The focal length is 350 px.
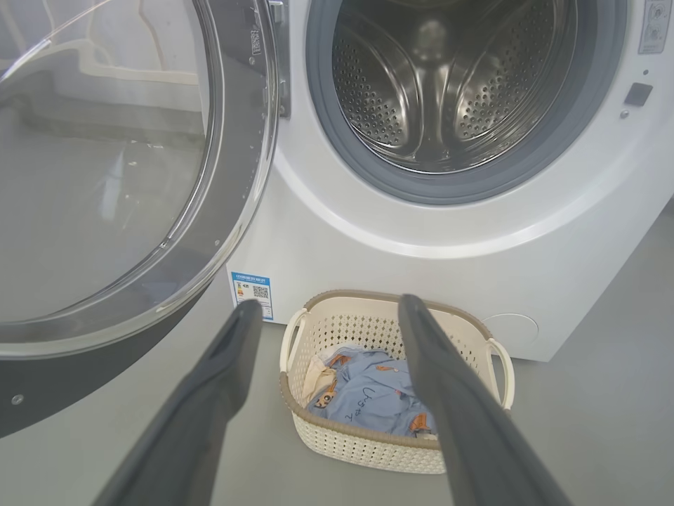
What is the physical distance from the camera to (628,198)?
411 mm

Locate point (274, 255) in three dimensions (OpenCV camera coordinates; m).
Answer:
(-0.097, 0.005, 0.537)

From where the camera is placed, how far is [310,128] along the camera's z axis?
1.395ft

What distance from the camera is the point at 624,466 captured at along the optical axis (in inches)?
19.66

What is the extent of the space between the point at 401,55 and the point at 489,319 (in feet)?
1.638

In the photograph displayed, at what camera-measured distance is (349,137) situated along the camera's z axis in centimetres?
43.2

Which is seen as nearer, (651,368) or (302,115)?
(302,115)

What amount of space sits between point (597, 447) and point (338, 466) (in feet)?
1.305

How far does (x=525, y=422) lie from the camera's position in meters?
0.545

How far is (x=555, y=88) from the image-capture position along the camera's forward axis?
0.396 m

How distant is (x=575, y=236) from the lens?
0.452 m

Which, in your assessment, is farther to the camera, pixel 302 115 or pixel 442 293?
pixel 442 293

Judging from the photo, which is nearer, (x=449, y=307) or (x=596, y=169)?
(x=596, y=169)

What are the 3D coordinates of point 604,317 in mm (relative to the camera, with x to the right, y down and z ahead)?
(582, 141, 747)

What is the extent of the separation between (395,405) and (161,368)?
0.384 m

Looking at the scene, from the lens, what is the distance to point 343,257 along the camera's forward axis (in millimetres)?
524

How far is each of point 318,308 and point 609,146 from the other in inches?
16.99

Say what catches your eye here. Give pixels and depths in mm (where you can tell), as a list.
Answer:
- open door (67, 211)
- basket (374, 450): 404 mm
